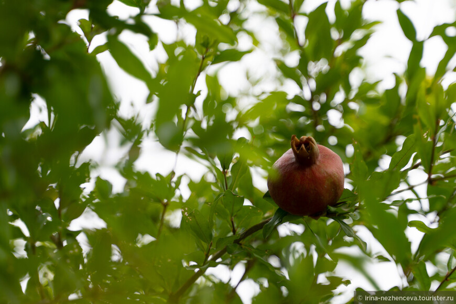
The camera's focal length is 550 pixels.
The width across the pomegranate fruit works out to 7.4 cm.
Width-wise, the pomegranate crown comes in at 2.6 cm.
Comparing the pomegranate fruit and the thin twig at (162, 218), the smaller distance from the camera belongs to the pomegranate fruit.
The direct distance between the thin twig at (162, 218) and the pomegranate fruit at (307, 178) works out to 18.1 cm.
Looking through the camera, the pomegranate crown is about 54.3 cm away.
